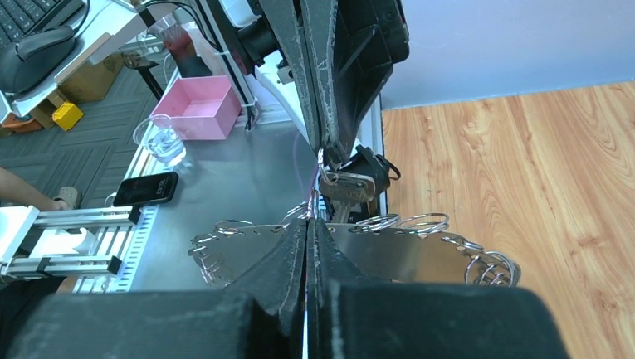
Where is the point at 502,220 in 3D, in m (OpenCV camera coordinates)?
(0.293, 0.064, 0.569)

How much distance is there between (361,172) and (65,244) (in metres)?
0.646

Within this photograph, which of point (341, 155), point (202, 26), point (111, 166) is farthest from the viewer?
point (111, 166)

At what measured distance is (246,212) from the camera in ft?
2.237

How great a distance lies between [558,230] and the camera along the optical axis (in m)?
0.539

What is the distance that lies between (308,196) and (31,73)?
44.3cm

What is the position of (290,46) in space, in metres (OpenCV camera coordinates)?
(-0.012, -0.058, 0.154)

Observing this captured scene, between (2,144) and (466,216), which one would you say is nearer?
(466,216)

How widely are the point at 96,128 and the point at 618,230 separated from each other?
2808mm

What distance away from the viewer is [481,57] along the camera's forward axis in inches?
28.03

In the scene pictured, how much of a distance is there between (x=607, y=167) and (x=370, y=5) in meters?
0.602

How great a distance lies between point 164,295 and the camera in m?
0.034

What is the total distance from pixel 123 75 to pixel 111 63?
129 mm

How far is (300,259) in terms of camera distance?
9.9 centimetres

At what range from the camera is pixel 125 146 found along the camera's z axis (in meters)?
2.250

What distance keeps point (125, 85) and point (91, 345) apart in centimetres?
316.0

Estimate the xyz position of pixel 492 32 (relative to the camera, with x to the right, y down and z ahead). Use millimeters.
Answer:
(325, -273, 670)

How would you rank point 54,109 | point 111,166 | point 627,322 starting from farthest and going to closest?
point 54,109 > point 111,166 > point 627,322

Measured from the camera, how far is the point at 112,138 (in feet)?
7.683

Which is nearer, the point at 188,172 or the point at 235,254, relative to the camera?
the point at 235,254

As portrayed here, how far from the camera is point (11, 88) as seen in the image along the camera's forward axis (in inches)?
15.35

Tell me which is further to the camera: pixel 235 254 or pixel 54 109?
pixel 54 109

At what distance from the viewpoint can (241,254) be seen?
6.73 inches
